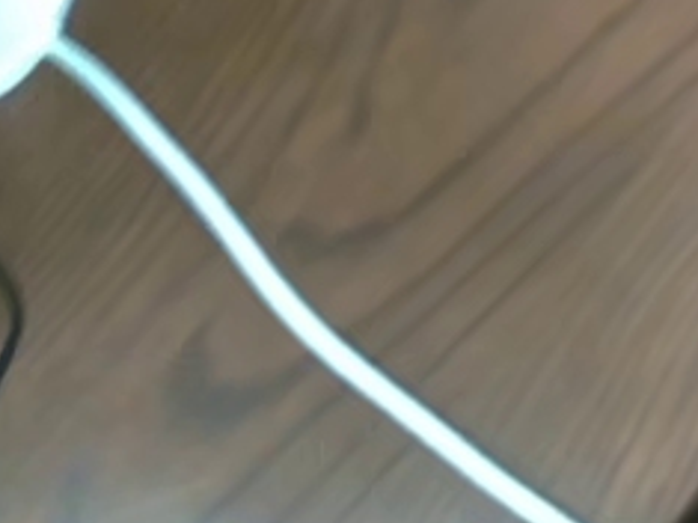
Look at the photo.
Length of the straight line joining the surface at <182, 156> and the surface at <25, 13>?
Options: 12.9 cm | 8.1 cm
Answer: 8.1 cm
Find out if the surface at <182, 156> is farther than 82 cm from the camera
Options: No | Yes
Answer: No
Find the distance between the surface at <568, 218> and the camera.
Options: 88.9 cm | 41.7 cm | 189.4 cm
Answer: 41.7 cm
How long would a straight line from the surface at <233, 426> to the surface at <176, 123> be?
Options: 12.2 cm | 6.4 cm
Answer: 12.2 cm
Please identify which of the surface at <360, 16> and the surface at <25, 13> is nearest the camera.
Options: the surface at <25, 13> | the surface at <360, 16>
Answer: the surface at <25, 13>
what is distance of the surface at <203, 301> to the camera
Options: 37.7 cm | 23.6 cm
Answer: 37.7 cm
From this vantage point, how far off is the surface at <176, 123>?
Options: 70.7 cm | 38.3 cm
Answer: 38.3 cm
